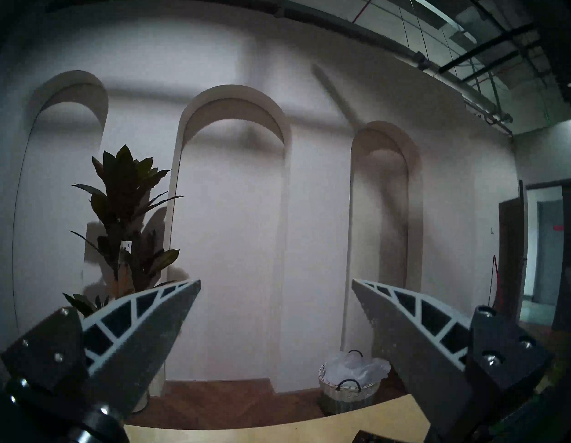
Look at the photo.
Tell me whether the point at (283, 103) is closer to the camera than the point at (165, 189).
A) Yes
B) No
B) No
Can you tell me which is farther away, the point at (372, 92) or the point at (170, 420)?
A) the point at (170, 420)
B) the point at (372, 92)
B) the point at (372, 92)
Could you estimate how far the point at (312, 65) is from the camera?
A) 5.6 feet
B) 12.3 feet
A) 5.6 feet
